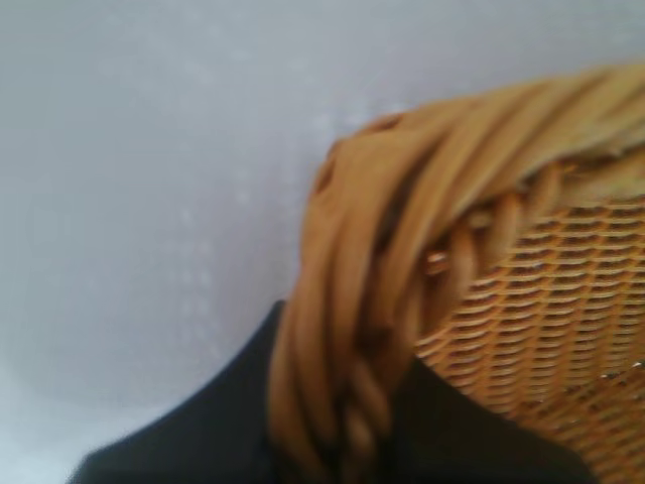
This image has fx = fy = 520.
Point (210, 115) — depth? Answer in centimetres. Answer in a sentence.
Relative to the camera, point (210, 115) sits at a depth of 15.5 cm.
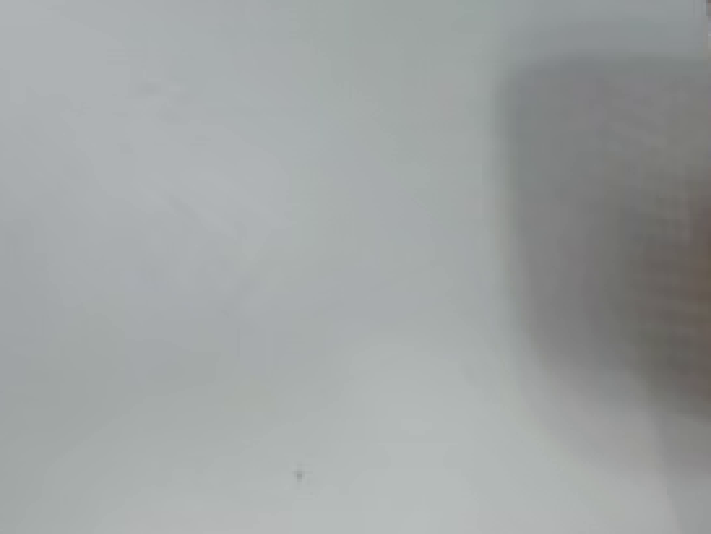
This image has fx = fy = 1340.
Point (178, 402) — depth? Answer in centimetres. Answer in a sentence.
Relative to the camera, point (178, 402) sits at a depth of 44.7 cm.
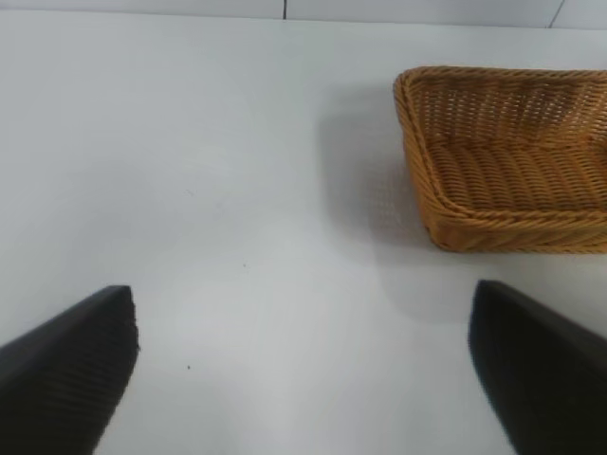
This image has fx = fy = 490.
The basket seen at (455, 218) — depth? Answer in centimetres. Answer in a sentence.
Relative to the camera, the basket seen at (455, 218) sits at a depth of 36.8 cm.
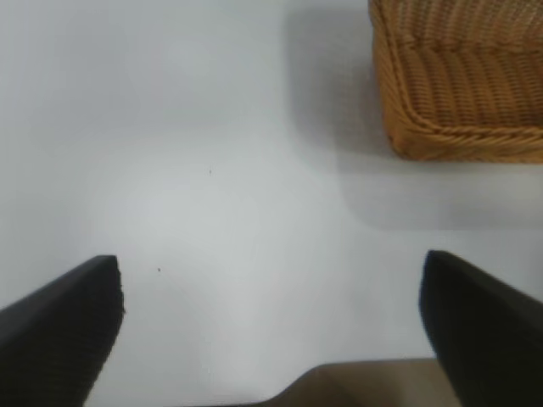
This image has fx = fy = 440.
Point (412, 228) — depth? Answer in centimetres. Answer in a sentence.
Relative to the camera, point (412, 228) sits at a depth of 39.5 cm.
